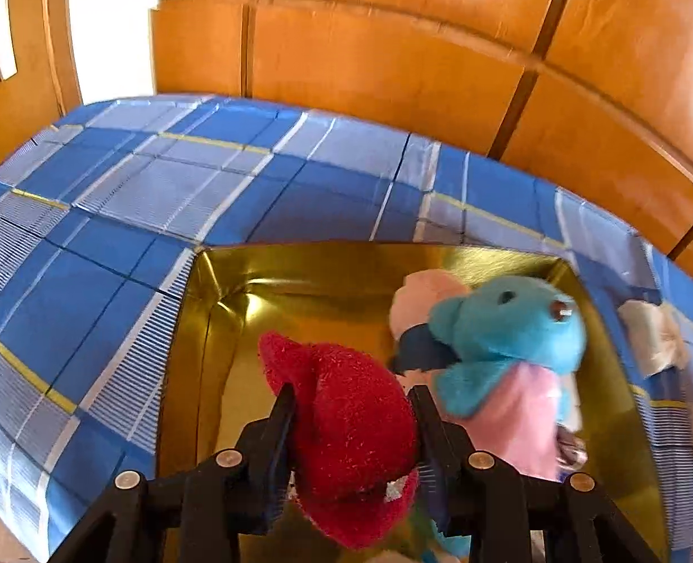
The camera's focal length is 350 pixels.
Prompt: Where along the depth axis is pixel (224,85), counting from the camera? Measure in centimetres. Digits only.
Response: 47.0

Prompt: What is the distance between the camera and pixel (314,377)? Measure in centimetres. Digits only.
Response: 10.7

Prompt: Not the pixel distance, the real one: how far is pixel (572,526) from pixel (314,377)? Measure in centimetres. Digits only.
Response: 8.5

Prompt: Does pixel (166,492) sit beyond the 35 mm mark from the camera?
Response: Yes.

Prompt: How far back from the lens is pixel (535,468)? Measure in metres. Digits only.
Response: 0.120

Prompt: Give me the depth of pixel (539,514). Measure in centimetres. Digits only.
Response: 5.7

